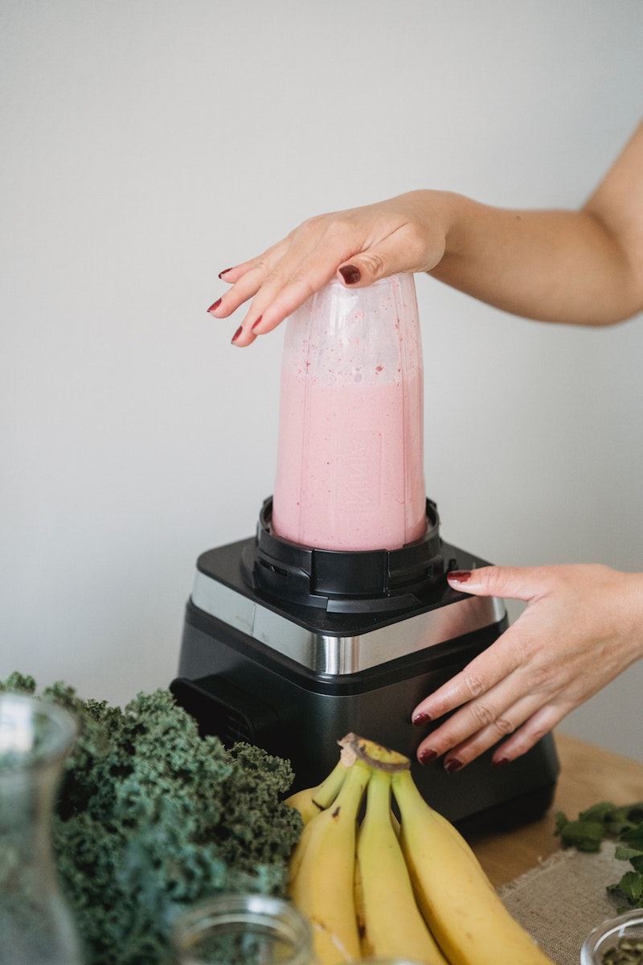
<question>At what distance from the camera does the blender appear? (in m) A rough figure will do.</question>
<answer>Seen from the camera, the blender lies at a depth of 1.0 meters.</answer>
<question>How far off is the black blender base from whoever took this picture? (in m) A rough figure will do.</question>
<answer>The depth of the black blender base is 0.9 meters.</answer>
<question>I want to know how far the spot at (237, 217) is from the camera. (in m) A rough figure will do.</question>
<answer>The distance between the lens and the spot at (237, 217) is 1.3 meters.</answer>
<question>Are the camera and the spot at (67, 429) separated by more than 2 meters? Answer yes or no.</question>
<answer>No</answer>
